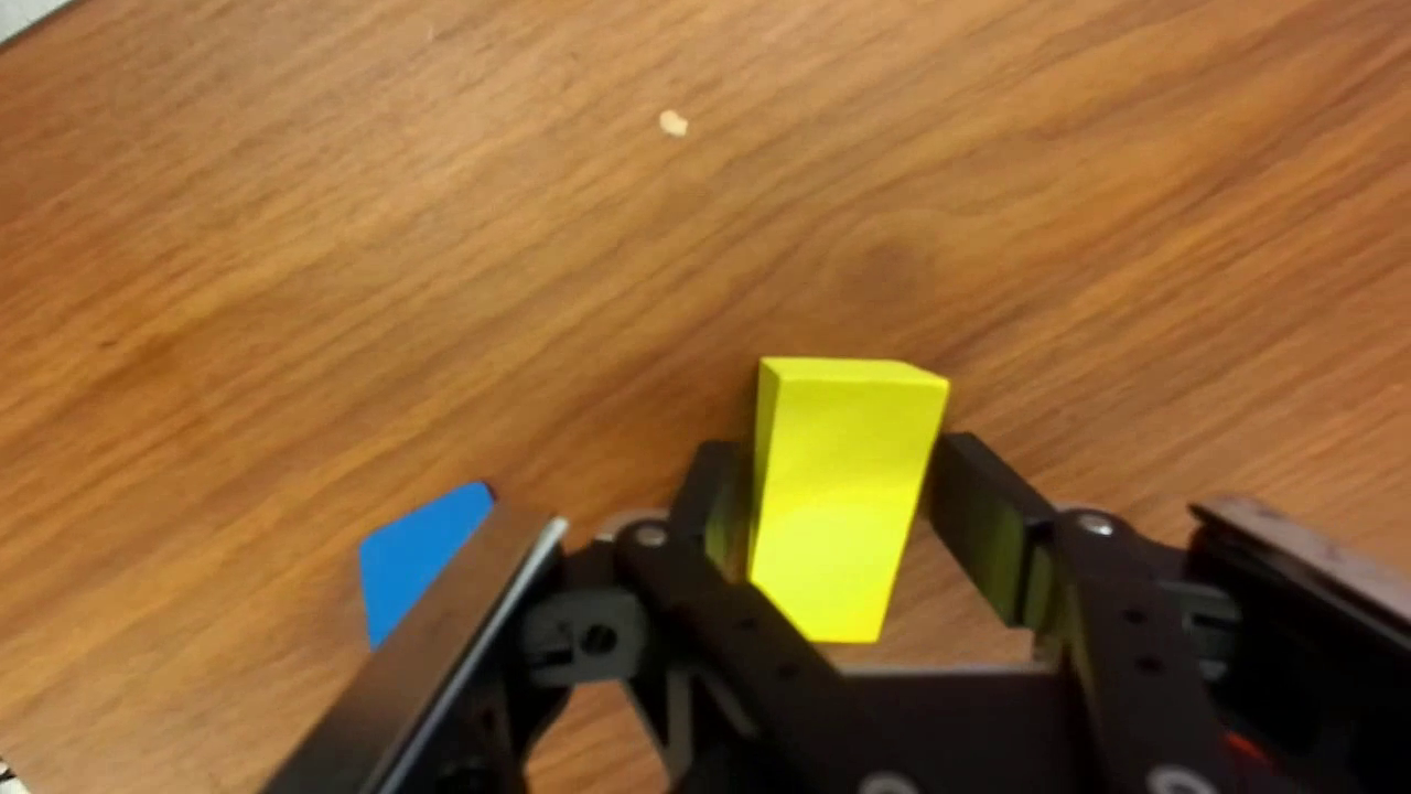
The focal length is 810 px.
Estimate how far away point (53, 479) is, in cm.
15.5
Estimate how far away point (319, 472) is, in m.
0.158
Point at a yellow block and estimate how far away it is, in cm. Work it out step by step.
Position in the image: (843, 508)
Edges: (754, 495), (916, 505)
Apparent size = sqrt((916 - 754)**2 + (505 - 495)**2) = 162 px
Real size ~ 3.0 cm
Distance from the camera = focal length * real size / apparent size = 810 * 3.0 / 162 = 15.0 cm
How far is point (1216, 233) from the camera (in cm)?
16.4
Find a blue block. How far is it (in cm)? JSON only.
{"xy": [419, 551], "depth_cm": 15.3}
